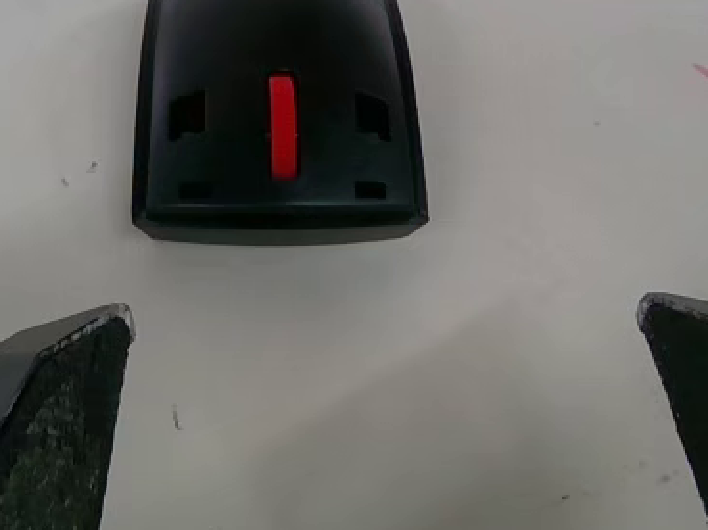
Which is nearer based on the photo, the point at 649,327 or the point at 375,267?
the point at 649,327

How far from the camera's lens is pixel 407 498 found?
0.415 feet

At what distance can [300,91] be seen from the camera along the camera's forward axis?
6.01 inches

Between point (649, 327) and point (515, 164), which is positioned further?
point (515, 164)

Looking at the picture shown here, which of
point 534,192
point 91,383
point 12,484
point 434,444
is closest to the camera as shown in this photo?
point 12,484

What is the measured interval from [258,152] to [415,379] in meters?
0.053

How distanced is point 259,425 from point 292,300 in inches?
1.14

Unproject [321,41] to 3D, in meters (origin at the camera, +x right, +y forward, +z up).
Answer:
(-0.007, 0.160, 0.048)

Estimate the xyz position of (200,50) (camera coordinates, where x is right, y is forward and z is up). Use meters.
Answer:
(-0.032, 0.157, 0.045)

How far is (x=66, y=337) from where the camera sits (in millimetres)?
81

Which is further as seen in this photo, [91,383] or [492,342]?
[492,342]

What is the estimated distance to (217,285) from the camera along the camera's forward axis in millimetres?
154

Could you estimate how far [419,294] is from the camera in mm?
156

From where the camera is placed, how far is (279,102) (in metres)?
0.149

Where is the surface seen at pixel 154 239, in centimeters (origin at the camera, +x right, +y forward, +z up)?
(-4.1, 15.4, 0.5)

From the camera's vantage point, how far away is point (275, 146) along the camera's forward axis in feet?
0.480

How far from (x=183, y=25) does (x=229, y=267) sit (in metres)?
0.054

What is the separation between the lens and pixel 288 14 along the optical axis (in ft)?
0.529

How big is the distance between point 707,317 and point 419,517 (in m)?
0.058

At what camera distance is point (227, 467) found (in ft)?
0.417

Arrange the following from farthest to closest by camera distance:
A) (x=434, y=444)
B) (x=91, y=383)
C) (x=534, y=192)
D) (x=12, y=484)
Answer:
(x=534, y=192), (x=434, y=444), (x=91, y=383), (x=12, y=484)

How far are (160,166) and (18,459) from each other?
89 mm
